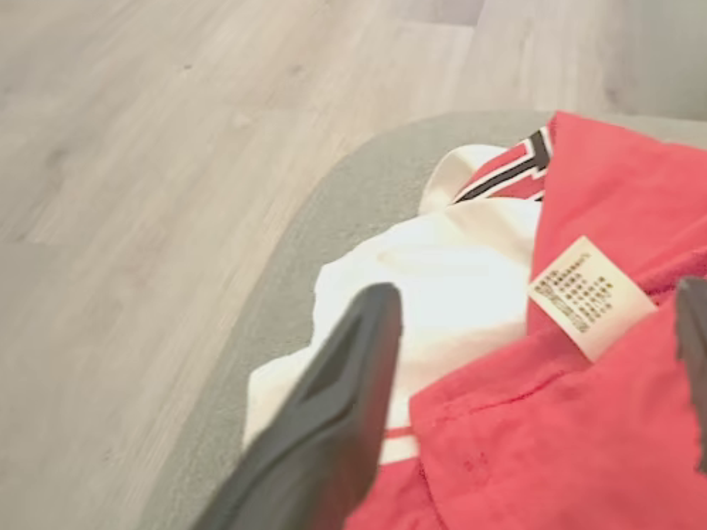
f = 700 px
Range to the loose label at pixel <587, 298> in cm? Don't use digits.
twenty centimetres
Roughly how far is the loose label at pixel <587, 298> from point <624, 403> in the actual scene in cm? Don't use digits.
three centimetres
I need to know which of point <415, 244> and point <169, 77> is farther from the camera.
point <169, 77>
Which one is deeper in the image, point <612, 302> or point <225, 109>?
point <225, 109>
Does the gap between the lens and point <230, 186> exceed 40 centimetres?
yes
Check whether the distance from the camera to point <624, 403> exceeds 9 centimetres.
yes
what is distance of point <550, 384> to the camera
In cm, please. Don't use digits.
twenty centimetres
